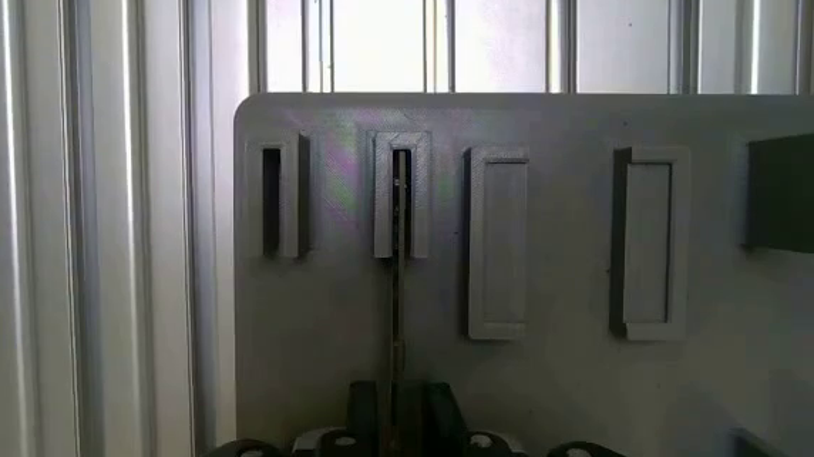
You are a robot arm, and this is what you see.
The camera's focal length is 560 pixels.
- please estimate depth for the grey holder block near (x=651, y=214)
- 0.168 m
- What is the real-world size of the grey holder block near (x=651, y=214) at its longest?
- 0.058 m
